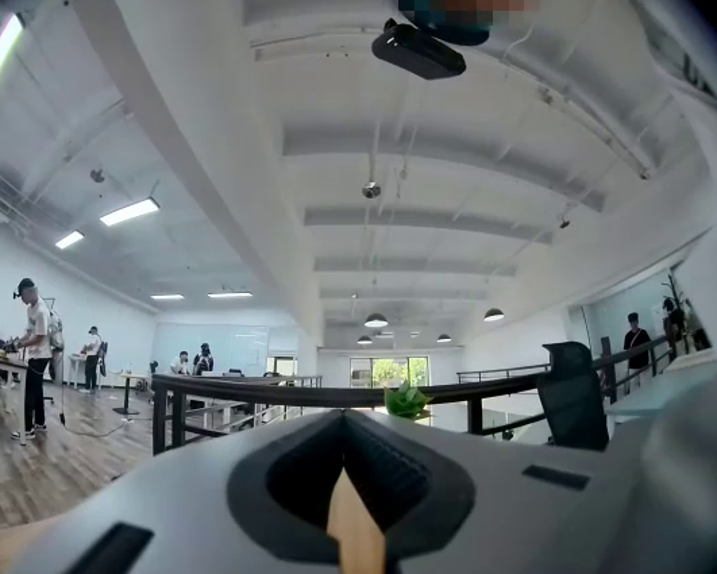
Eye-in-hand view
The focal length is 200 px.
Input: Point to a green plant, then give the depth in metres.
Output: (407, 399), 0.5 m
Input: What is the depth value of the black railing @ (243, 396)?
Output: 0.7 m
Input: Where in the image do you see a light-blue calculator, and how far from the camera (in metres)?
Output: I'd need a view that shows the light-blue calculator, and this one doesn't.
